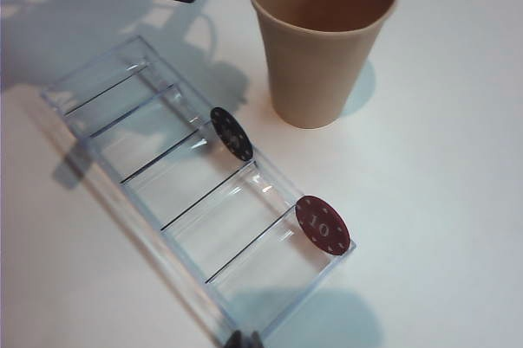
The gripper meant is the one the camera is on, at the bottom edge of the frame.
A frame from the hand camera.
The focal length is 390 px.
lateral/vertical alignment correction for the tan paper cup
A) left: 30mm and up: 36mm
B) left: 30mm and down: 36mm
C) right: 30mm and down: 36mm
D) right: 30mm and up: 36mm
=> D)
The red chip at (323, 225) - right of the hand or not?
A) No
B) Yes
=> B)
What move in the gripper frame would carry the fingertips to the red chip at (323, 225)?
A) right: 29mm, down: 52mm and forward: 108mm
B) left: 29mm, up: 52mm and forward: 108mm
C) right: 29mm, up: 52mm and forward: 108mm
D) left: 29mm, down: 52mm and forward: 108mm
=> A)
